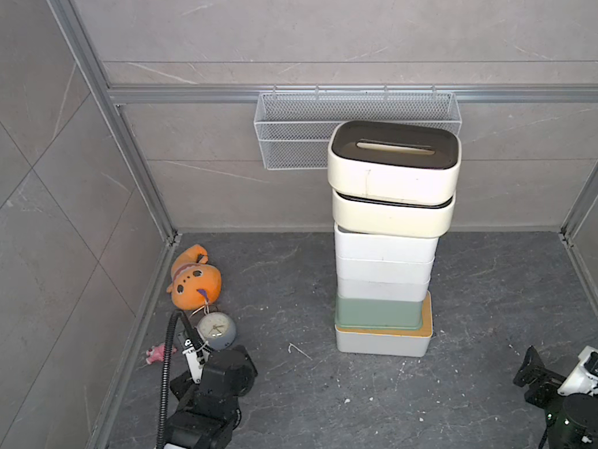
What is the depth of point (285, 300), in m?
1.080
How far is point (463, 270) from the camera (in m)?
1.143
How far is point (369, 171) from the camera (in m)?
0.605
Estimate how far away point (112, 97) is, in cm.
93.0
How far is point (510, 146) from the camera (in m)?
1.061
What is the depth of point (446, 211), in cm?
65.6
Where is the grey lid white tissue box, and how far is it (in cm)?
(349, 244), 72.6 cm
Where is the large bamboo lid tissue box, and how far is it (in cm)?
(377, 343), 92.1 cm
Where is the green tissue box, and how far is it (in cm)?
(351, 314), 89.4 cm
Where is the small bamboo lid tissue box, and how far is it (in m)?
(349, 290), 0.829 m
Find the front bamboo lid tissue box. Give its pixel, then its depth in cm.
(409, 271), 77.5 cm
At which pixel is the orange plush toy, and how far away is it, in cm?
(195, 282), 100.0 cm
